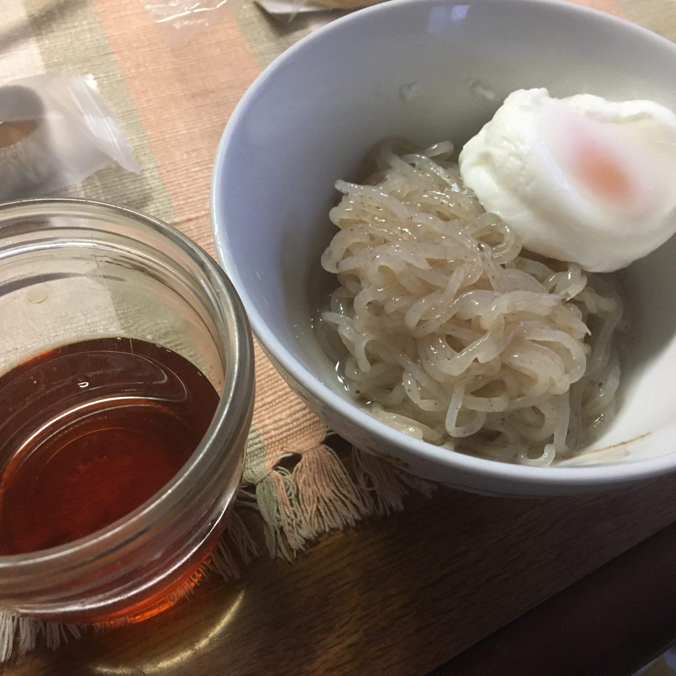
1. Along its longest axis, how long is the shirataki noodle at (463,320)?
103 mm
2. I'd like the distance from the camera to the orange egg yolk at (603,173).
268 mm
